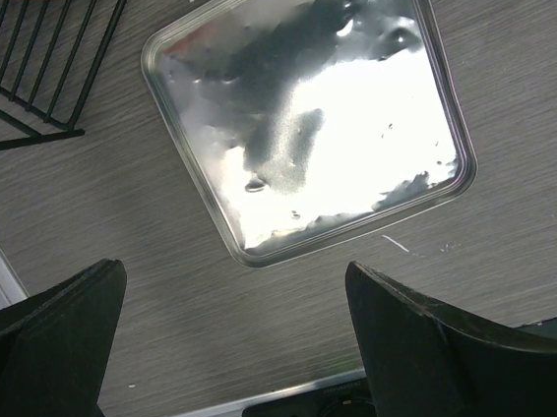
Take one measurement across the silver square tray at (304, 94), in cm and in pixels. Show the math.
Actual span ≈ 19.1 cm
Edge pixels: (179, 150), (444, 60)
Span in pixels = √((444 − 179)² + (150 − 60)²) = 280 px
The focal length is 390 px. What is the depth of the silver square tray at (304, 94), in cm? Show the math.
Distance from the camera = focal length × actual span / span in pixels = 390 × 19.1 / 280 = 26.6 cm
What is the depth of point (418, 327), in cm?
9.0
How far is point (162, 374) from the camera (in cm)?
35.9
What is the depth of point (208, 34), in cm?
26.3
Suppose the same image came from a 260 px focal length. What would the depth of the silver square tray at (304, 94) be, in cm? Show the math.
Distance from the camera = focal length × actual span / span in pixels = 260 × 19.1 / 280 = 17.7 cm
